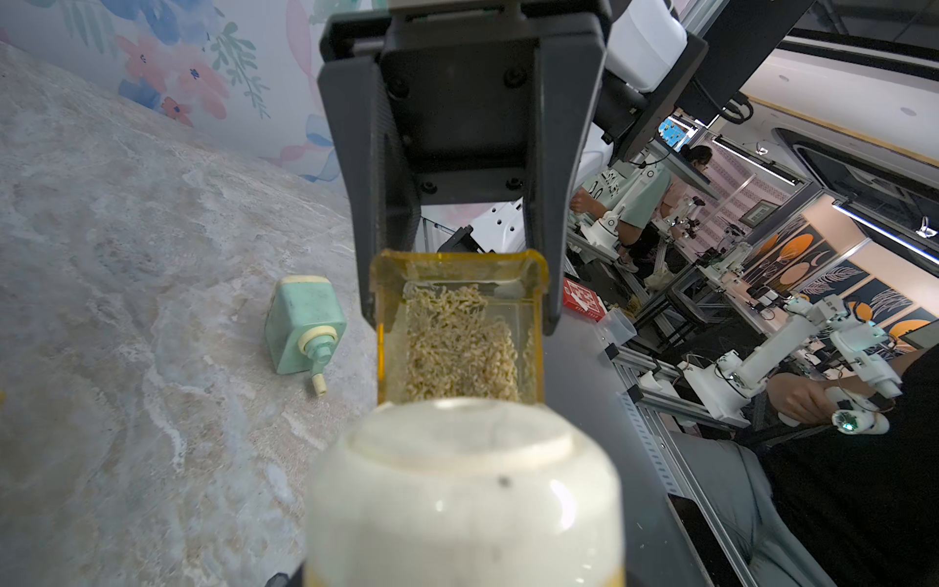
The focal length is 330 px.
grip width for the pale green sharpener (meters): 0.077
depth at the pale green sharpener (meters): 0.302
